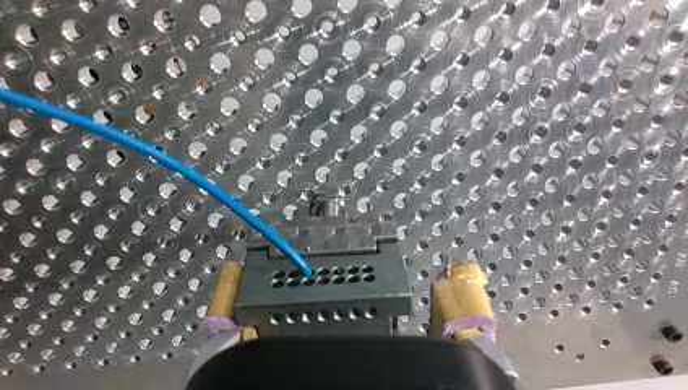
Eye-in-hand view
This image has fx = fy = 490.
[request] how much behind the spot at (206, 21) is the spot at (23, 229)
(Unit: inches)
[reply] ~1.7 inches.
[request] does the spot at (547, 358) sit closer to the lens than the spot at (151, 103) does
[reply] No.
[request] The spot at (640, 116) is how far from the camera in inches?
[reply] ~9.6 inches.
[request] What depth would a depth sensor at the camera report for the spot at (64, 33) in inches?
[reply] ~8.4 inches.
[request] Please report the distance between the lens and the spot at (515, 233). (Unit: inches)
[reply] ~10.8 inches.
